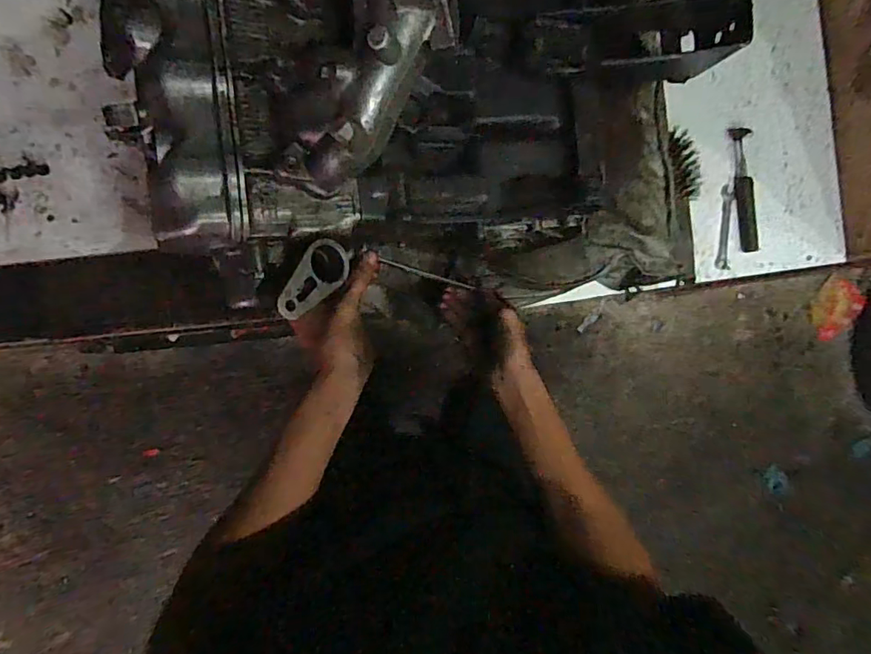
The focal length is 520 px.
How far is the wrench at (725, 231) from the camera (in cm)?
75.4
